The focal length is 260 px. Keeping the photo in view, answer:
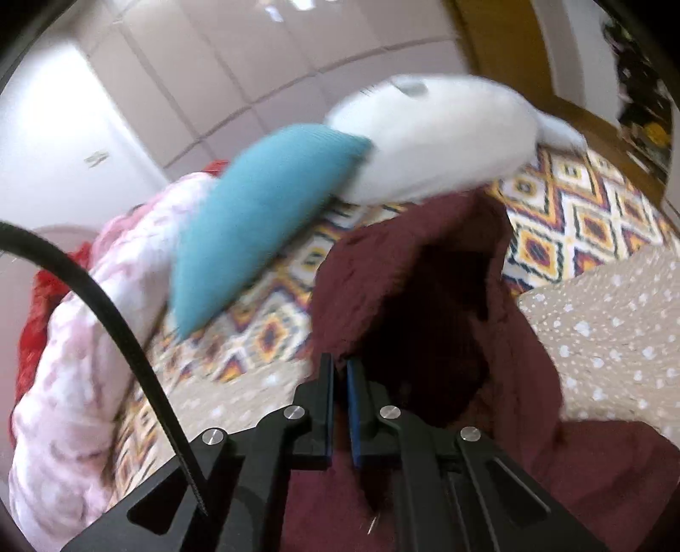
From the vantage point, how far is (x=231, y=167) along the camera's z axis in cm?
40.1

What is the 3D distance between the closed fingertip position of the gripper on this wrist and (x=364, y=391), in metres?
0.038

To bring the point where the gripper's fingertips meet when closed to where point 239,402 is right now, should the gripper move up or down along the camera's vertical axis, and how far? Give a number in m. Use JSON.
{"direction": "down", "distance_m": 0.100}

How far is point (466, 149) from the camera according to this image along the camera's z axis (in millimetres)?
295

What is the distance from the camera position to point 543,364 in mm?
145

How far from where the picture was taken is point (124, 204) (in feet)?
3.802

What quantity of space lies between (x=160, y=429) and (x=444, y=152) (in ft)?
2.007

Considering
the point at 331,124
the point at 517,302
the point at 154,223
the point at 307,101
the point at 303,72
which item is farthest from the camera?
the point at 307,101

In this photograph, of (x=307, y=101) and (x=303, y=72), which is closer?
(x=303, y=72)

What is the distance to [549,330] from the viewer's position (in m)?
0.185

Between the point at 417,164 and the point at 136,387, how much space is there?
687 mm

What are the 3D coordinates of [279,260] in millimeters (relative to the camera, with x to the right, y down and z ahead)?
(-98, -56, 445)

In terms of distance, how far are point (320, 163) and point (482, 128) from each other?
9.55 inches

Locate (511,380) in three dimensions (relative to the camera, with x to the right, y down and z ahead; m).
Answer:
(0.122, 0.060, 0.144)

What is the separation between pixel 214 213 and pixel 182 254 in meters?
0.100

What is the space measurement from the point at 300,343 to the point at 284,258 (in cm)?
18.0

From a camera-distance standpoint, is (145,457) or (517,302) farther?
(145,457)

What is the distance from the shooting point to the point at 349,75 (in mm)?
1077

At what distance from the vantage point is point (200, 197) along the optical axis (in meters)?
0.659

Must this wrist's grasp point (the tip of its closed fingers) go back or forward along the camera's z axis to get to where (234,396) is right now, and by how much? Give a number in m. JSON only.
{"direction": "forward", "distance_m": 0.172}

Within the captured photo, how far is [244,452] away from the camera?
63 mm

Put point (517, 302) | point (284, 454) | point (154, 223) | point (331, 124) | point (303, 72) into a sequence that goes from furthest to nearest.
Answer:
point (303, 72), point (154, 223), point (331, 124), point (517, 302), point (284, 454)

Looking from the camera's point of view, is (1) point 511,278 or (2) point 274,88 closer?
(1) point 511,278

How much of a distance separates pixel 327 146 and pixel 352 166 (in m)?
0.045

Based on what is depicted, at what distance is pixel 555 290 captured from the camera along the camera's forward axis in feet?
0.672

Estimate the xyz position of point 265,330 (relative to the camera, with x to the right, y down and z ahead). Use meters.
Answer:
(-0.099, 0.052, 0.358)

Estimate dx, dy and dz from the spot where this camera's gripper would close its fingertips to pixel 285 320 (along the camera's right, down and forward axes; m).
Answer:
(-0.069, 0.000, 0.224)
